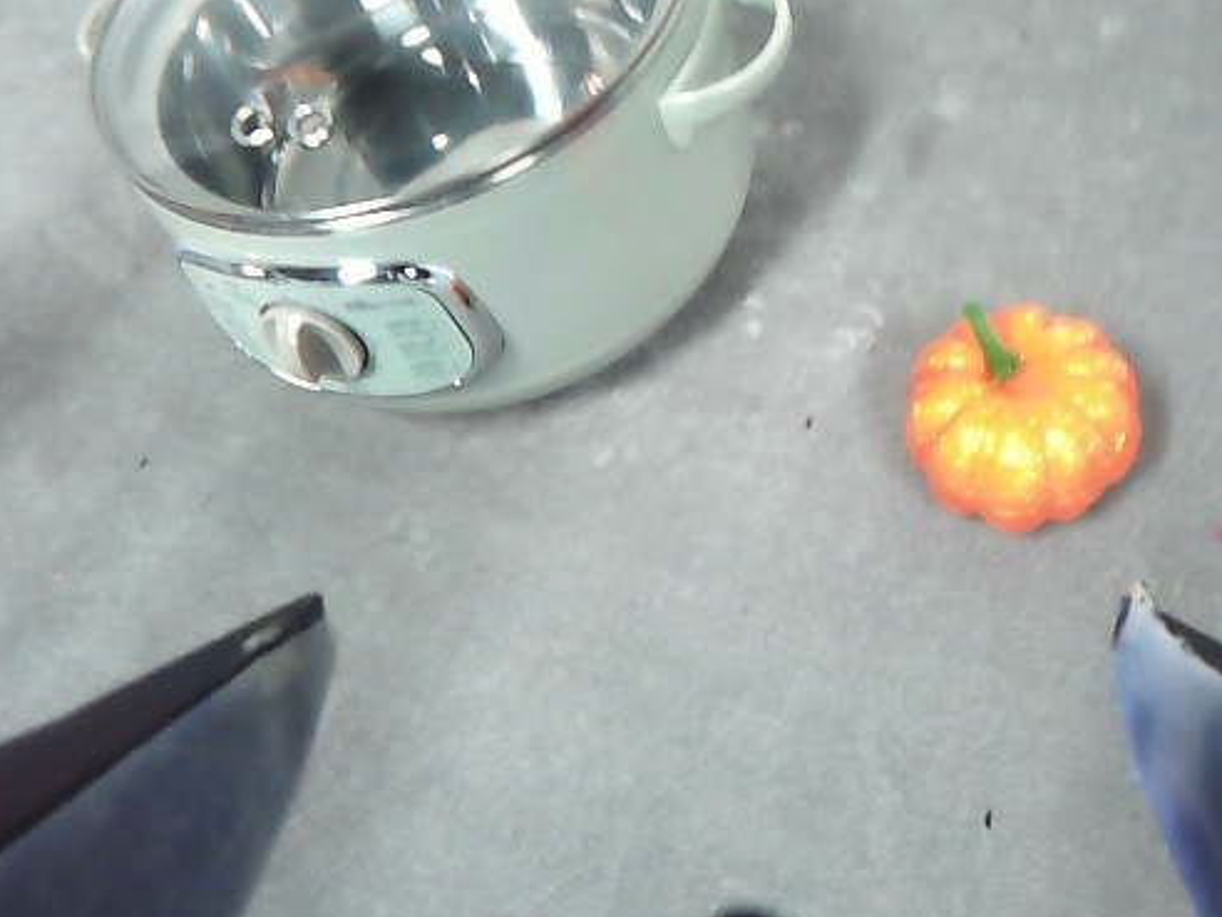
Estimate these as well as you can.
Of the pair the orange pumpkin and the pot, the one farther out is the pot.
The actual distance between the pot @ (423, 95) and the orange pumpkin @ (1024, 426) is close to 13 inches.
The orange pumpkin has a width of 3 inches.
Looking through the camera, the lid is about 20 inches away.
